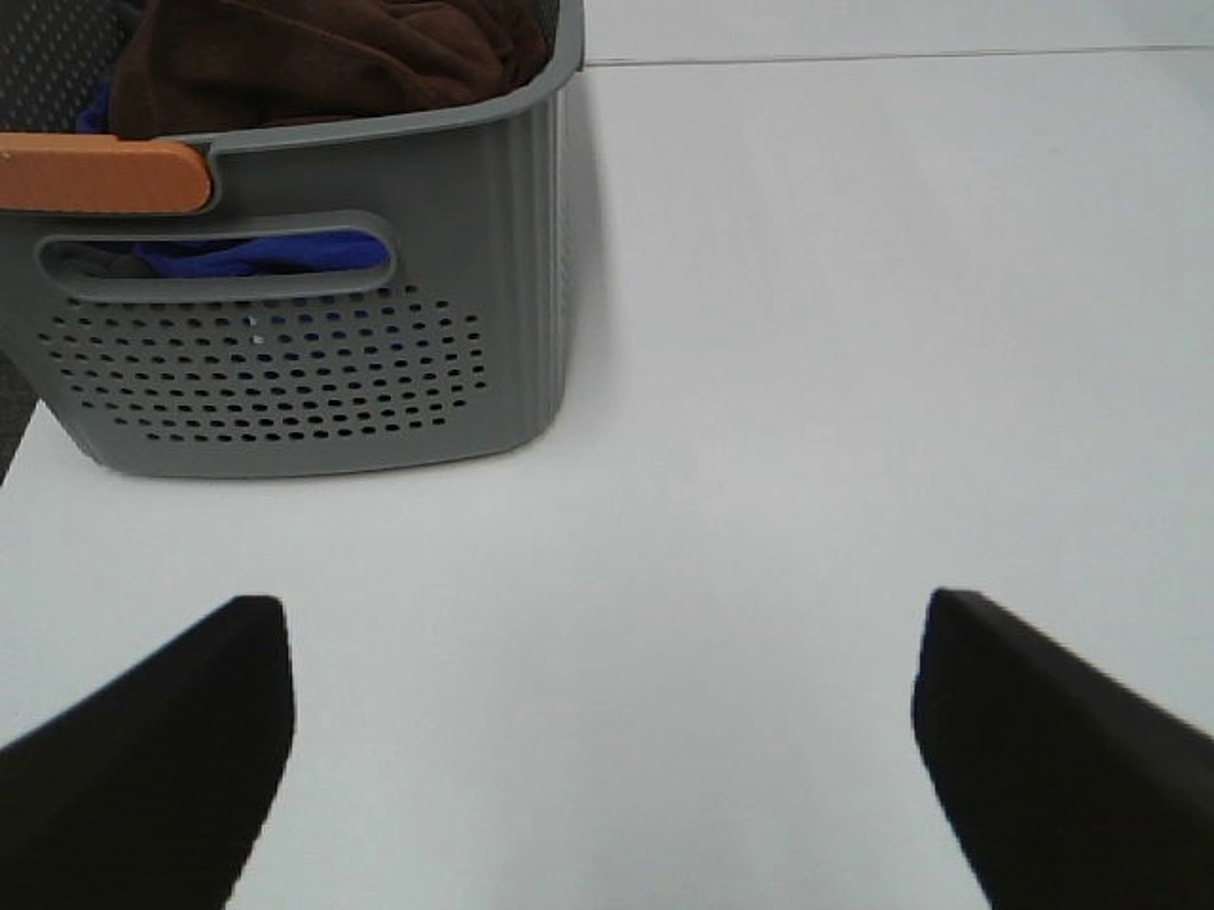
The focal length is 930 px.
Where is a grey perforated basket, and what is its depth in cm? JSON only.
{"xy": [304, 359], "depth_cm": 37.5}
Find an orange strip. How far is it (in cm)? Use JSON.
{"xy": [97, 177], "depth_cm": 29.5}
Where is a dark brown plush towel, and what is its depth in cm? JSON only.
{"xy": [312, 61], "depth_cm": 43.7}
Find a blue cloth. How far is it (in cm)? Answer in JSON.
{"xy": [264, 253], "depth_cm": 35.0}
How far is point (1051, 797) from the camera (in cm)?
9.1
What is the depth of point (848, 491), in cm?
43.6
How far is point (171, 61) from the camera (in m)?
0.44
